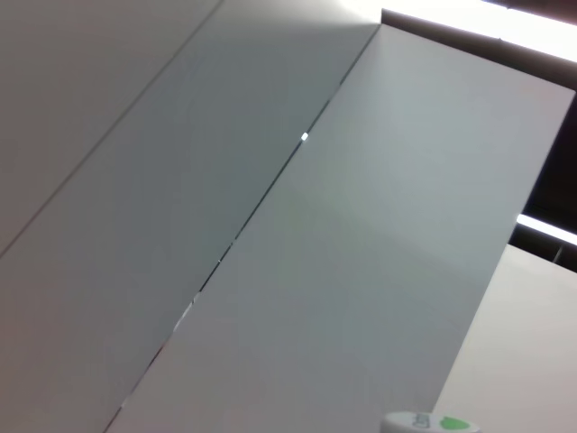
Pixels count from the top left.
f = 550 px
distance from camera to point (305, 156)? 993 mm
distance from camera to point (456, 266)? 882 mm
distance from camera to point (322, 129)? 1017 mm
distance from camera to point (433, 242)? 903 mm
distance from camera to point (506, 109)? 1010 mm
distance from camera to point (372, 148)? 993 mm
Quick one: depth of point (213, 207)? 812 mm
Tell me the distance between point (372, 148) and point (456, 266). 259 mm
